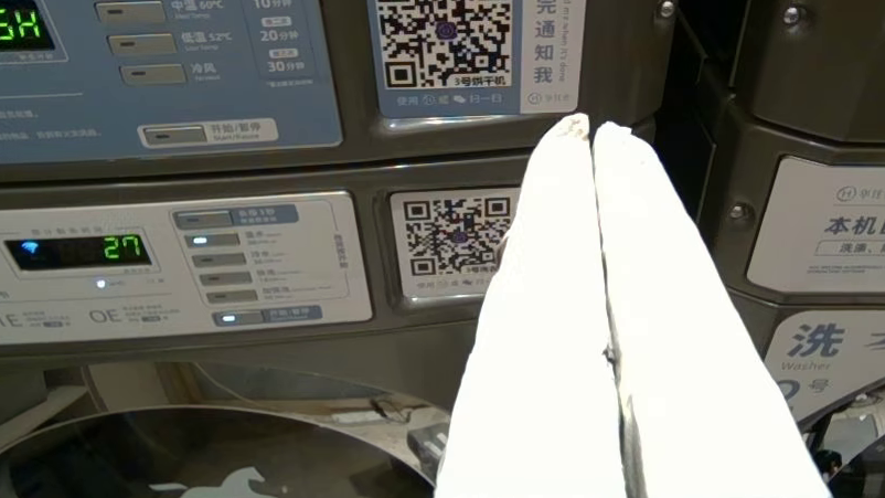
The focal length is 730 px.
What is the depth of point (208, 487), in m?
0.59
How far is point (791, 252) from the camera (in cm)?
45.4
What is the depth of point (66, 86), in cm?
32.8
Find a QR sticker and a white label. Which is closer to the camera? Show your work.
QR sticker: at (443, 4), depth ≈ 32.9 cm
White label: at (874, 228), depth ≈ 44.1 cm
Compare the depths: 32.9 < 44.1
Closer: QR sticker
